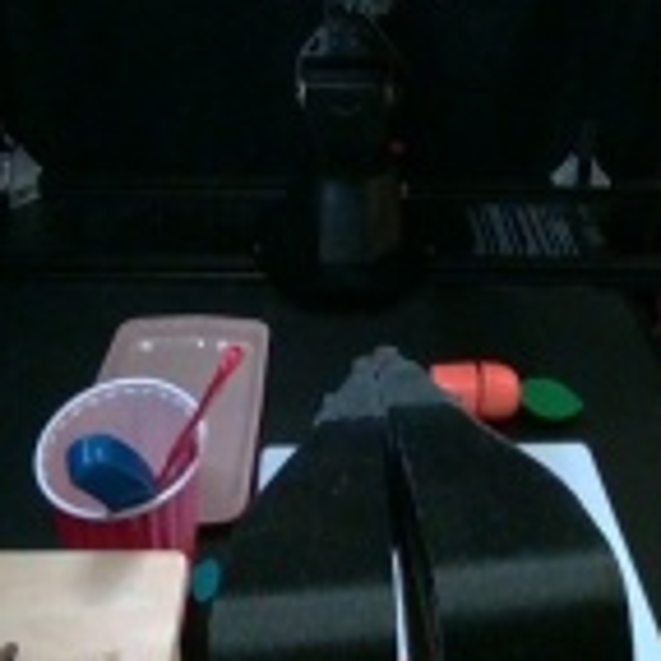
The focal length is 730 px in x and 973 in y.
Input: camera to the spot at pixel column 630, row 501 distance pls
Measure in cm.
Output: The distance between the lens and the spot at pixel column 630, row 501 is 50.7 cm.
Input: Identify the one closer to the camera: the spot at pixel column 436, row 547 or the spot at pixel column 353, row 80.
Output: Between the spot at pixel column 436, row 547 and the spot at pixel column 353, row 80, the one closer to the camera is the spot at pixel column 436, row 547.
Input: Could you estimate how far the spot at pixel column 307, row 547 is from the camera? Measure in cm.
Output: The spot at pixel column 307, row 547 has a depth from the camera of 8.3 cm.
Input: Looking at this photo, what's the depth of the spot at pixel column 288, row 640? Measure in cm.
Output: The depth at the spot at pixel column 288, row 640 is 7.3 cm.
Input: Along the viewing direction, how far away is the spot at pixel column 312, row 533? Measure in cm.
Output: The spot at pixel column 312, row 533 sits 8.5 cm from the camera.
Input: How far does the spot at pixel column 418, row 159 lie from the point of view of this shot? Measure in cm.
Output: The camera's distance to the spot at pixel column 418, row 159 comes out to 85.6 cm.
